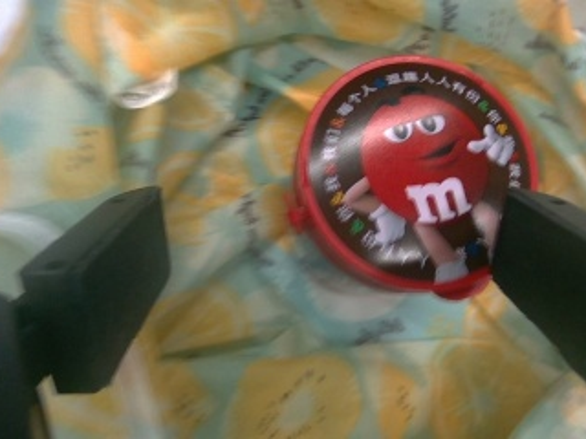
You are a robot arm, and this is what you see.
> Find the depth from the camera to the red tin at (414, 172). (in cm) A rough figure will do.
The estimated depth of the red tin at (414, 172) from the camera is 10 cm.
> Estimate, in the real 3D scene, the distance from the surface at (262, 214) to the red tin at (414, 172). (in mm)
Taking depth into account, the surface at (262, 214) and the red tin at (414, 172) are 77 mm apart.
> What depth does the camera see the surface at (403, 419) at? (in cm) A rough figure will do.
Seen from the camera, the surface at (403, 419) lies at a depth of 14 cm.
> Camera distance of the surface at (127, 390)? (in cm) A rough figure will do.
The surface at (127, 390) appears at a camera distance of 10 cm.
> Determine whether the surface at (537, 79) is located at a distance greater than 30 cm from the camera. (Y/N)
N
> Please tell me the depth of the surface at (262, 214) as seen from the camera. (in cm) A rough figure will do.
The range from the camera to the surface at (262, 214) is 16 cm.
